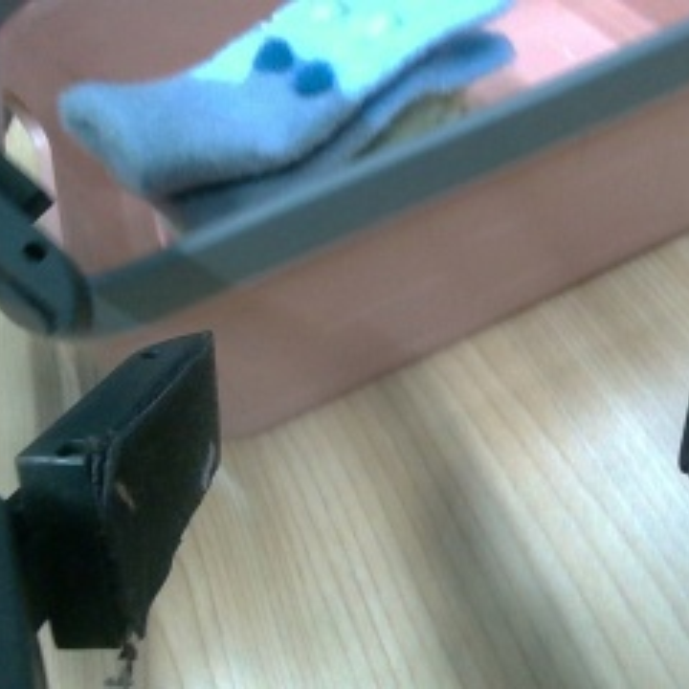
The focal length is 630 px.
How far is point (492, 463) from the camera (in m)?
0.182
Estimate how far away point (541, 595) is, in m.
0.160
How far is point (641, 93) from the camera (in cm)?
14.1
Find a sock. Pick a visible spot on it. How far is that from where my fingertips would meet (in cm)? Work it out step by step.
Where the fingertips would meet: at (438, 380), depth ≈ 11.2 cm
Sock: at (477, 50), depth ≈ 18.3 cm
Forward = object depth − fingertip depth = 18.3 − 11.2 = 7.1 cm
Right of the fingertips ≈ 1.7 cm
Down from the fingertips ≈ -9.3 cm
Distance = √(forward² + right² + down²) = √(7.1² + 1.7² + (-9.3)²) = 11.8 cm
